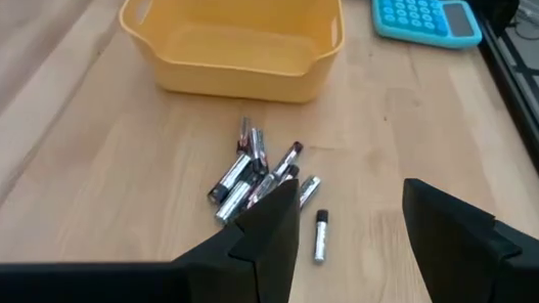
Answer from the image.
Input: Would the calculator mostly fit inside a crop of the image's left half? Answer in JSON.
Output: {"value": "no"}
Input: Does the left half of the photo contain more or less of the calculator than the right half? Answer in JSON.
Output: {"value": "less"}
